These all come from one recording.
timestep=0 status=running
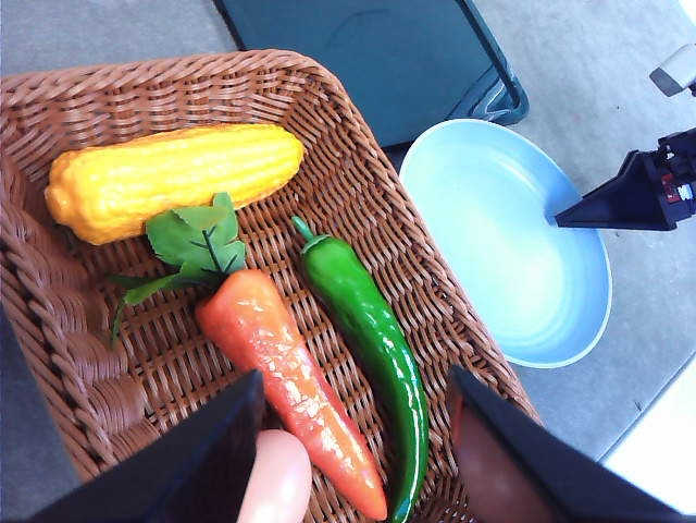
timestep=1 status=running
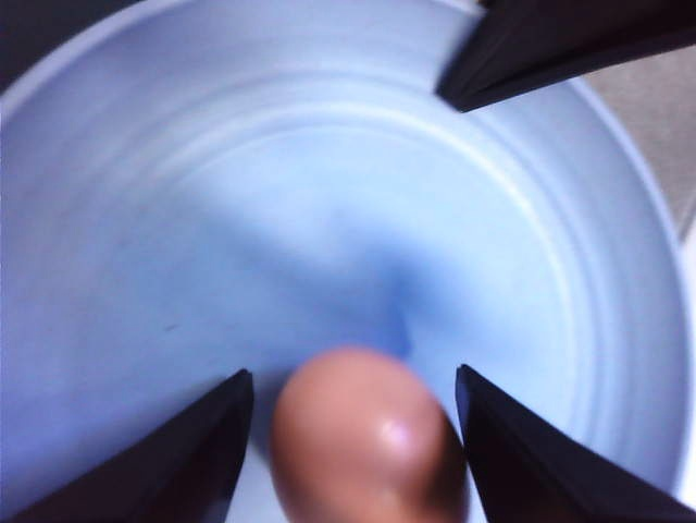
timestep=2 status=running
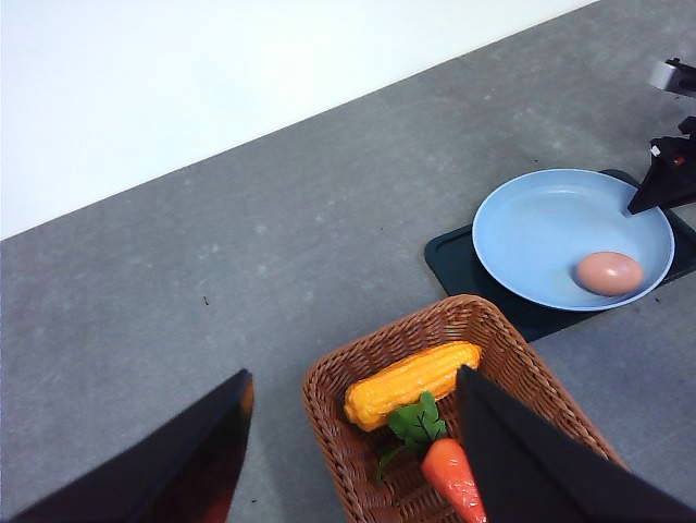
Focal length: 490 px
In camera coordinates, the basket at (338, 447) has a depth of 40.8 centimeters.
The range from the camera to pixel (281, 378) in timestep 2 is 53.1 centimeters.
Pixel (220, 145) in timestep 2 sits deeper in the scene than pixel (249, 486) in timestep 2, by 34.1 centimeters.
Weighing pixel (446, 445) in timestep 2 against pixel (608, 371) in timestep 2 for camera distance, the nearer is pixel (446, 445) in timestep 2.
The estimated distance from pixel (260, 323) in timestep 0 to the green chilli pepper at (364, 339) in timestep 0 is 6.7 centimeters.
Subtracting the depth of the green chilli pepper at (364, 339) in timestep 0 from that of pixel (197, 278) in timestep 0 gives -3.7 centimeters.
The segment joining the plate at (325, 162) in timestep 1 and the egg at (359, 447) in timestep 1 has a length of 9.1 centimeters.
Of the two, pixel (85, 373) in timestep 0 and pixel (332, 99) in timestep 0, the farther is pixel (332, 99) in timestep 0.
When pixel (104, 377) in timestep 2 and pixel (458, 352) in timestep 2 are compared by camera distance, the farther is pixel (104, 377) in timestep 2.
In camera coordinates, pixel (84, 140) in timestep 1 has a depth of 12.4 centimeters.
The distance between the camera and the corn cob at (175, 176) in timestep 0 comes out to 23.2 centimeters.
